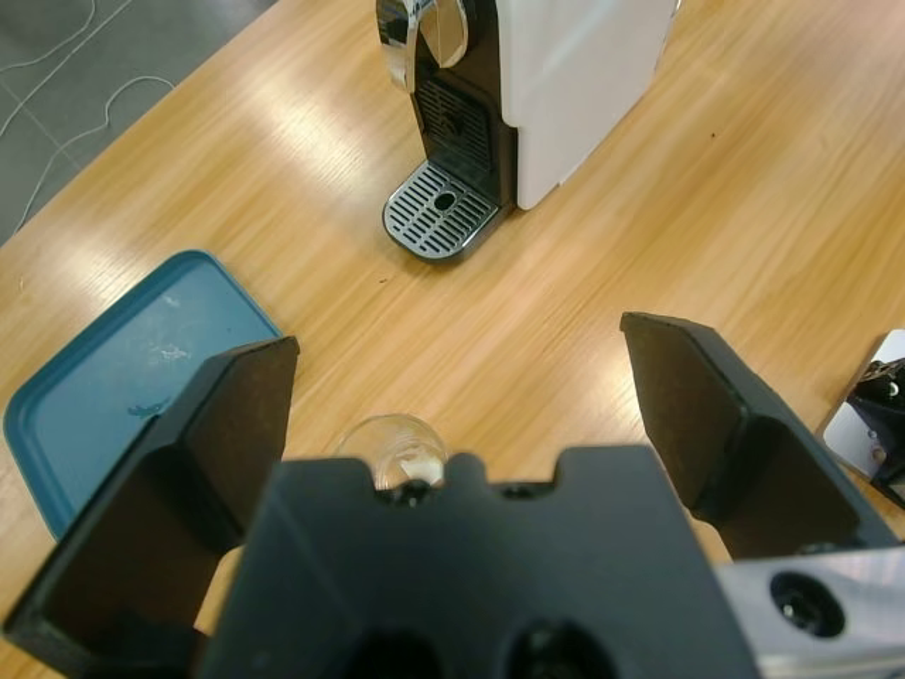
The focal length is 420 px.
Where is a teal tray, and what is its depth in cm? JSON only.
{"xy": [120, 374], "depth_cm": 36.8}
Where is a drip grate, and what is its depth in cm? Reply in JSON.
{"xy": [441, 211], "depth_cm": 34.9}
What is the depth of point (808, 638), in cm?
4.2
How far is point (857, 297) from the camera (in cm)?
31.6
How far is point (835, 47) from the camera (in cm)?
38.1
